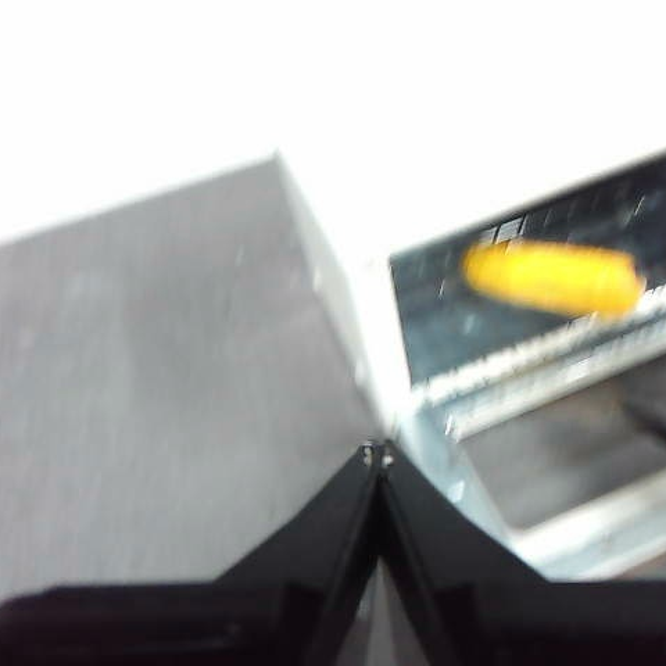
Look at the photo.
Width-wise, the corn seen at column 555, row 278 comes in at 49 mm.
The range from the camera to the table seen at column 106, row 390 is 609 mm.
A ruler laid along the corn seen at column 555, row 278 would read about 131 mm.
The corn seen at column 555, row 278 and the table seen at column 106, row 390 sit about 431 mm from each other.
